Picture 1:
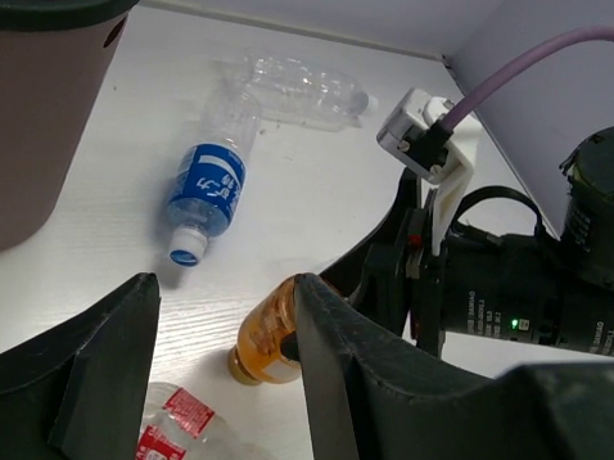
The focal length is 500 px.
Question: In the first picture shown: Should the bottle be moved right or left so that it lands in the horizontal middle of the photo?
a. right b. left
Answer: a. right

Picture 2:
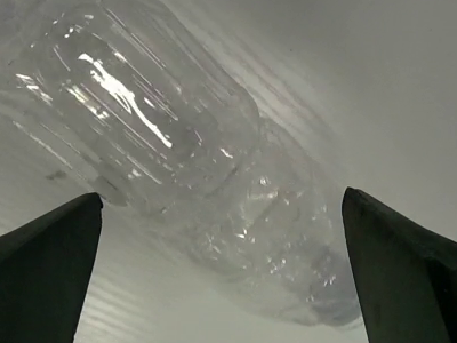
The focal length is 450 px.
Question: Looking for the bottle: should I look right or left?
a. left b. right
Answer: a. left

